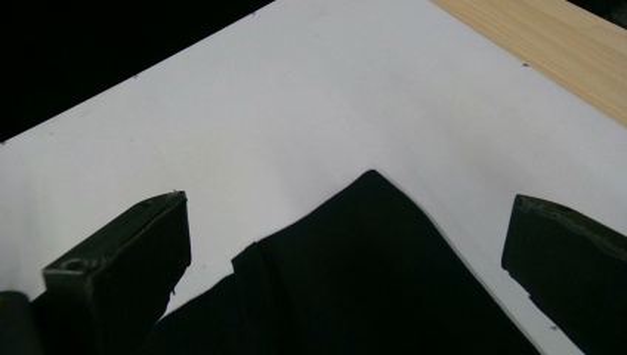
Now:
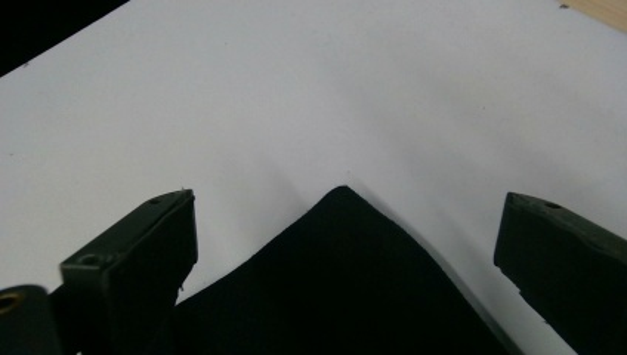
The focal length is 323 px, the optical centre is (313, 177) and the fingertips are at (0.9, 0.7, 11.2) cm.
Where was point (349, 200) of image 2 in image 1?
[375, 179]
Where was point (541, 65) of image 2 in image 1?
[506, 103]
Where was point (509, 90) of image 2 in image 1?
[483, 117]
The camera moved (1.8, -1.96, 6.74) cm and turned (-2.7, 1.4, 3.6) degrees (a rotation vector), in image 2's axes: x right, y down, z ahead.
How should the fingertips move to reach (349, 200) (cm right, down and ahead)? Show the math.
In image 1: (375, 179)
Lens distortion: small
With the camera's turn undone = (375, 179) rotated by (2.7, -1.4, -3.6) degrees = (366, 160)
Shift in y = 160 - 200 = -40 px
Pixels from centre = 160 - 177 = -17 px
Depth = (focal length * move down - pixels from centre * move ahead) / shift = (323 * (-1.96) - (-17) * 6.74) / (-40) = (-633.08 - (-114.58)) / (-40) = -518.5 / (-40) = 13.0 cm
Right of the camera = (x - centre x) * depth / focal length = (349 - 313) * 13.0 / 323 = 1.4 cm
Down from the camera = (y - centre y) * depth / focal length = (200 - 177) * 13.0 / 323 = 0.9 cm
Offset = (right, down, depth) - fingertips = (1.4, 0.9, 13.0) - (0.9, 0.7, 11.2) = (0.5, 0.2, 1.8) cm
Between the fingers? maybe
